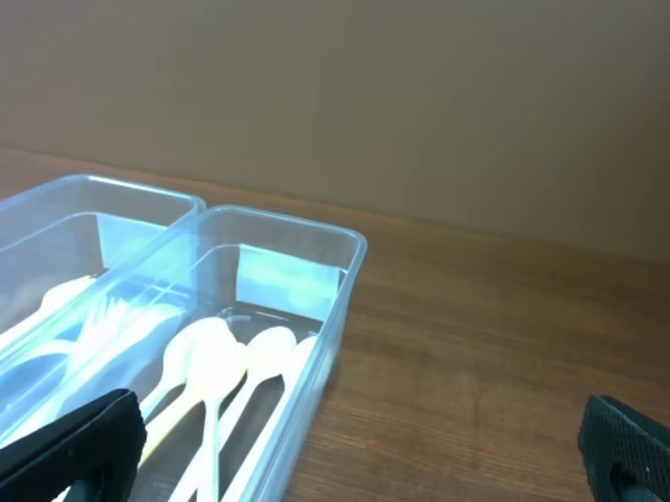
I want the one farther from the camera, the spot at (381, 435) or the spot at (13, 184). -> The spot at (13, 184).
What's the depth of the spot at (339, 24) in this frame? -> 0.530m.
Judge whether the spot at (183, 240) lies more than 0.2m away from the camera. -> Yes.
